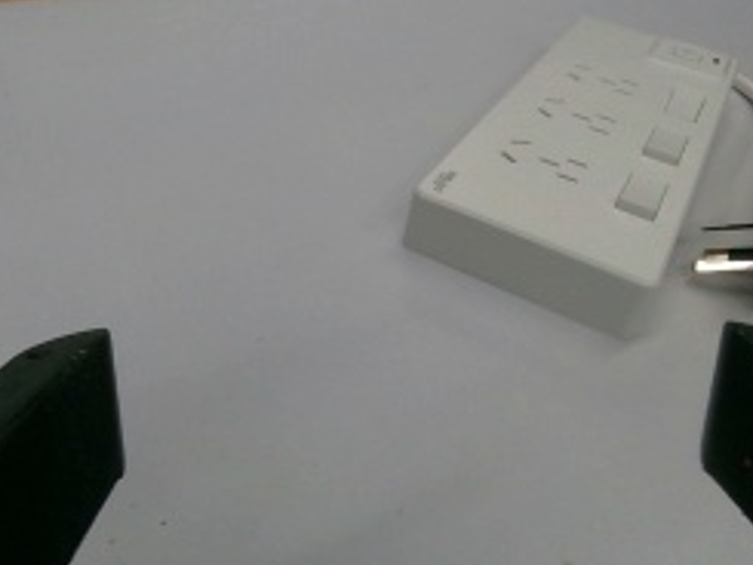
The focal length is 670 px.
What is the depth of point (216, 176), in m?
0.27
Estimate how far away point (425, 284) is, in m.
0.23
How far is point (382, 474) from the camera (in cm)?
17.5
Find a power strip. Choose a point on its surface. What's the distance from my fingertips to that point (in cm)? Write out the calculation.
Where the fingertips would meet: at (401, 354), depth ≈ 11.2 cm
Power strip: at (551, 201), depth ≈ 23.0 cm
Ahead = object depth − fingertip depth = 23.0 − 11.2 = 11.8 cm
Right of the fingertips ≈ 6.3 cm
Down from the fingertips ≈ -4.6 cm
Straight-line distance = √(ahead² + right² + down²) = √(11.8² + 6.3² + (-4.6)²) = 14.1 cm
